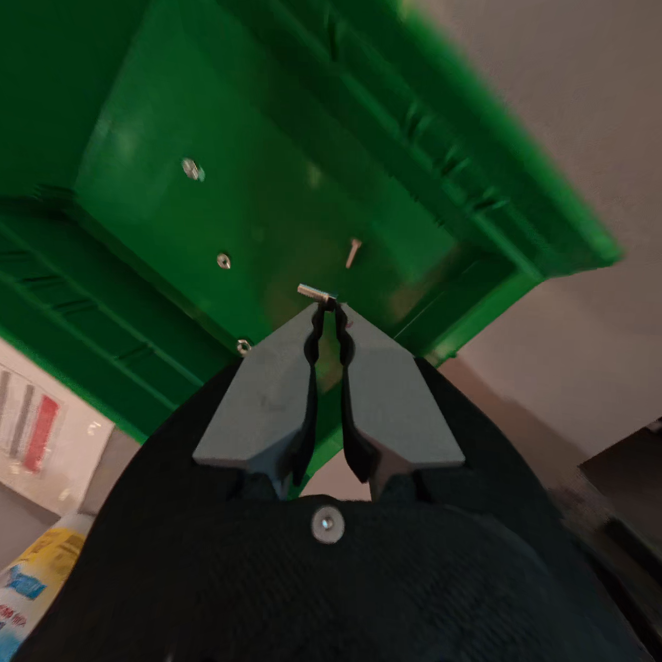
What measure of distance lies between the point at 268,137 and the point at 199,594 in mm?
225

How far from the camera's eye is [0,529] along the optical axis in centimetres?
36.7

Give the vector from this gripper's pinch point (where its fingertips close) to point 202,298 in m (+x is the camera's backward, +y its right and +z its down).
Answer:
(-0.076, -0.105, -0.012)

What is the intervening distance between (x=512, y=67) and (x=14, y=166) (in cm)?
31.2

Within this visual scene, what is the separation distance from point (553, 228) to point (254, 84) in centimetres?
19.3

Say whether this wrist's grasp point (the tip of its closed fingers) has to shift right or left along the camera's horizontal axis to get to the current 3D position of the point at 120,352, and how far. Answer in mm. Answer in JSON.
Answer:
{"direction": "left", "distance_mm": 131}

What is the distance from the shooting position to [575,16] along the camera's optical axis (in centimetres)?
15.2

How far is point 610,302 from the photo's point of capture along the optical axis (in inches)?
7.65

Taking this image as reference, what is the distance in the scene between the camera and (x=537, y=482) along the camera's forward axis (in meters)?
0.060

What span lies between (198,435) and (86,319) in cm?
16.2

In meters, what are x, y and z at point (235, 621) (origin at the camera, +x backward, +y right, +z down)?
(-0.040, -0.014, 0.041)

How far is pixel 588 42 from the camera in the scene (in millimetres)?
155

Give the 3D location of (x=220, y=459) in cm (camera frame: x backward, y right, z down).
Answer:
(-6.4, -2.6, 3.0)

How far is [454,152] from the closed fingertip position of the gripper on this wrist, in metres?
0.087

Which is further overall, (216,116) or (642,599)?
(642,599)

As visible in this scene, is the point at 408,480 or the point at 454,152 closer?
the point at 408,480

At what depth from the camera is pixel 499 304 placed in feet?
0.508

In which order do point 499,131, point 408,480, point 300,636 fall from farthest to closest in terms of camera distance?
point 499,131 > point 408,480 > point 300,636

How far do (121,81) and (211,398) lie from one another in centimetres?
24.1

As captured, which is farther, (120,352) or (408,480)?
(120,352)

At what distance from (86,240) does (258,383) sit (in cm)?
23.2

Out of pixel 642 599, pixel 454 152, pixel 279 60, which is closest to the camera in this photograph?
pixel 454 152

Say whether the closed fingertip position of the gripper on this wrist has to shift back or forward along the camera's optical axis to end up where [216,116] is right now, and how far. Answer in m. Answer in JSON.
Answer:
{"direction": "forward", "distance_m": 0.034}

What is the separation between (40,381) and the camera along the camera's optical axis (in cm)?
28.2

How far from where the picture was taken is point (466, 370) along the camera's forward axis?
222mm

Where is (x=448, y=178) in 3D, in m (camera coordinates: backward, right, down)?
(-0.135, 0.057, -0.074)

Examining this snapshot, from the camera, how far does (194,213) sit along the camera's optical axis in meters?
0.208
